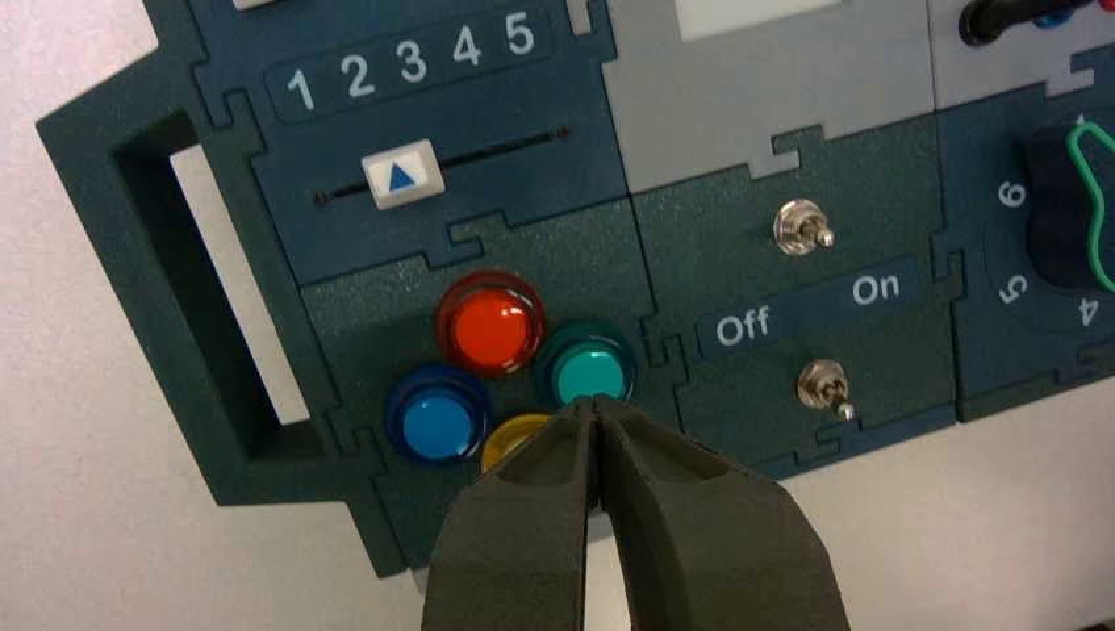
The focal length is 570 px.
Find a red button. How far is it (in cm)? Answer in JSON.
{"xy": [491, 327], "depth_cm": 16.2}
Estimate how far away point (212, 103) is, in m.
0.147
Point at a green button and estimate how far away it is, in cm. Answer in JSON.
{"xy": [589, 372], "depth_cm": 17.0}
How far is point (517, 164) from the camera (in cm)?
16.1
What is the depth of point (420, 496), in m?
0.181
